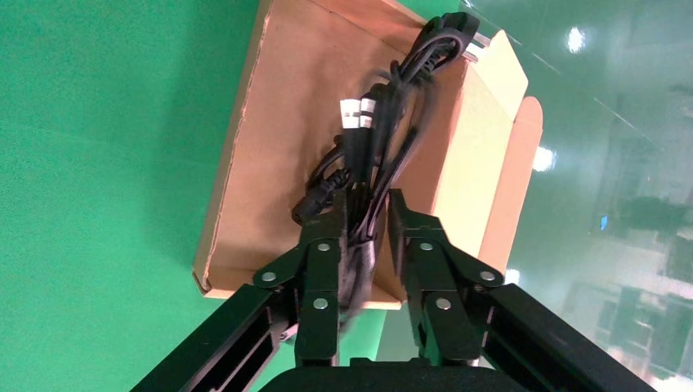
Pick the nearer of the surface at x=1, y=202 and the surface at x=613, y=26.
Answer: The surface at x=1, y=202.
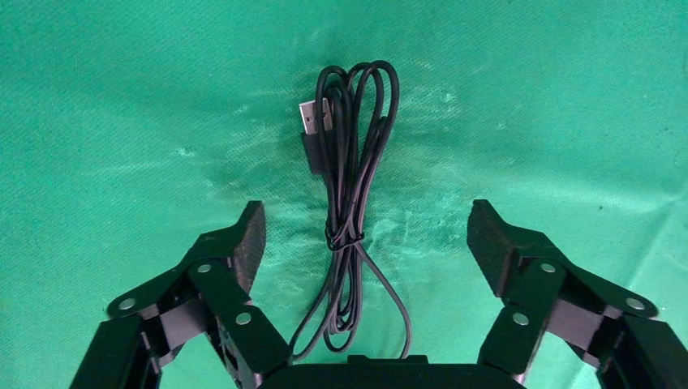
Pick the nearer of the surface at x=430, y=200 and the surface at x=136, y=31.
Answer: The surface at x=136, y=31.
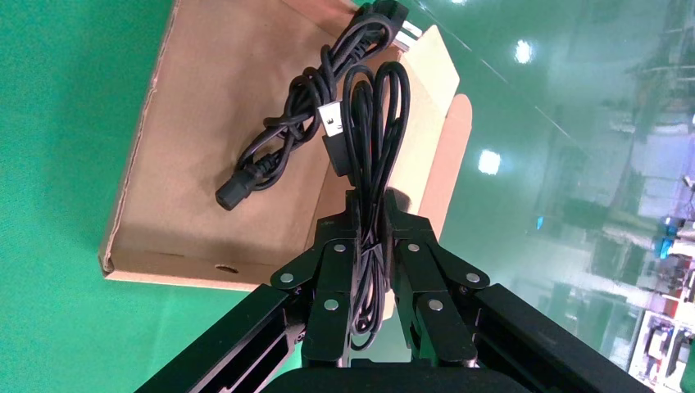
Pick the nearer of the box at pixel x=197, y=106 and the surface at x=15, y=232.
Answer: The surface at x=15, y=232.
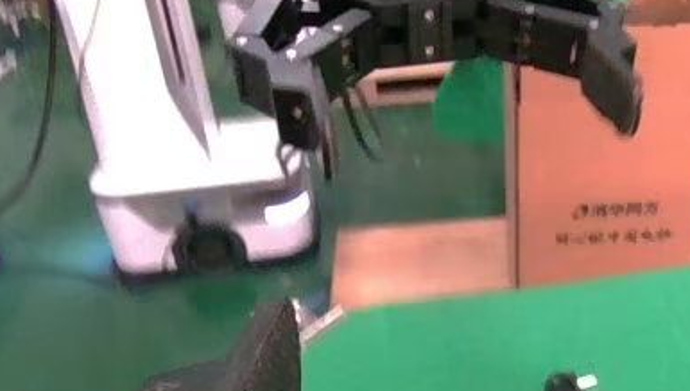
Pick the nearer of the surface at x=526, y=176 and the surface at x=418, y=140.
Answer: The surface at x=526, y=176.
